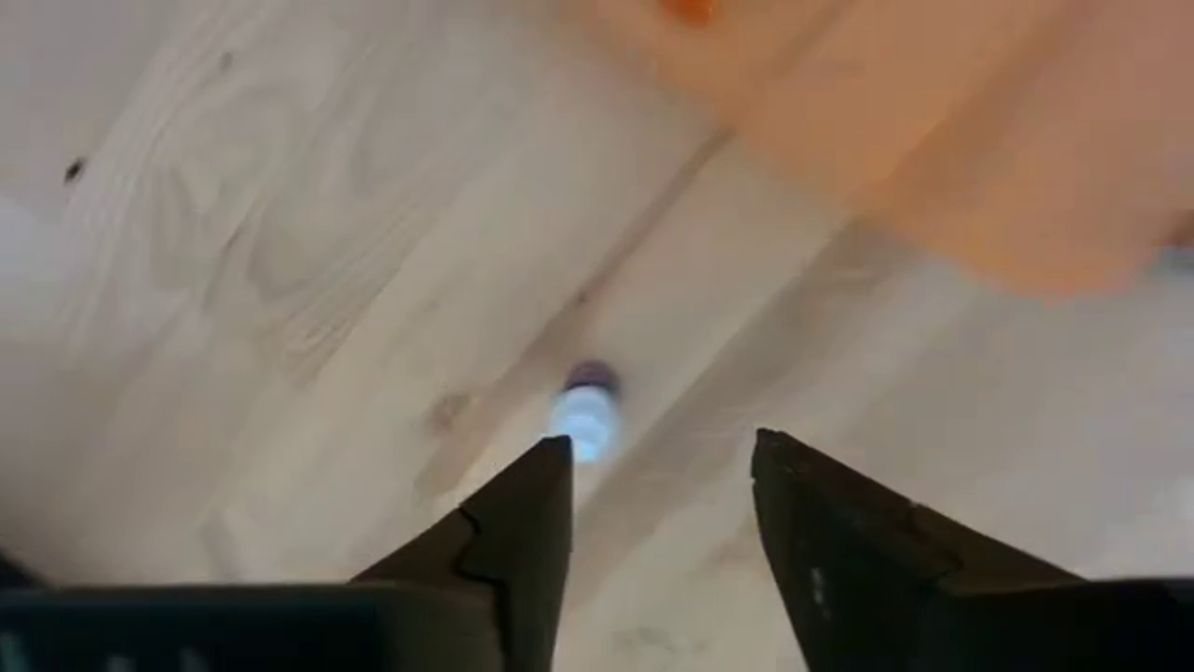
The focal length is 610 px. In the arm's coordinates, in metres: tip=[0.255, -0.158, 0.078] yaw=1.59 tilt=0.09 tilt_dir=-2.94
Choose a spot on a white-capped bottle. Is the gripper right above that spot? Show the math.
White-capped bottle: at (588, 406)
Spot straight below the gripper: (639, 332)
Gap right in the picture ≈ -0.015 m
Gap up in the picture ≈ -0.022 m
Picture right, in the arm's axes = (cos(yaw), sin(yaw)) = (cos(1.59), sin(1.59)) = (-0.019, 1.000)
Picture up, in the arm's axes = (-sin(yaw), cos(yaw)) = (-1.000, -0.019)
Move = gap right · picture right + gap up · picture up = -0.015 · (-0.019, 1.000) + (-0.022) · (-1.000, -0.019) = (0.022, -0.015) m
Goal = tip + move = (0.255, -0.158) + (0.022, -0.015) = (0.277, -0.173) m
Length of the move = √(0.022² + (-0.015)²) = 0.027 m
Lined up (within 0.02 m)? 0.027 ≥ 0.02, so no
